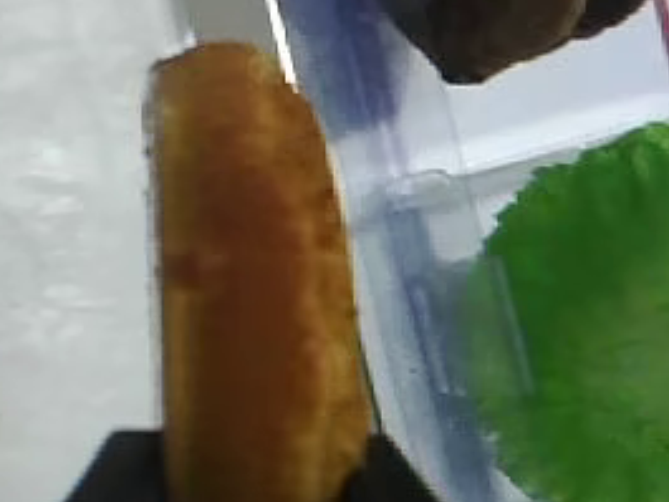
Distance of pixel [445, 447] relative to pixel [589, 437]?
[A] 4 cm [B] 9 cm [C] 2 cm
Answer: A
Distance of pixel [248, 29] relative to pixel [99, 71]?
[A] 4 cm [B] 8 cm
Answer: A
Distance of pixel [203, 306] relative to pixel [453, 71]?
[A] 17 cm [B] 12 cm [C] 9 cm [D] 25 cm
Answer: D
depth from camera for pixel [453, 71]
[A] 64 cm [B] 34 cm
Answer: B
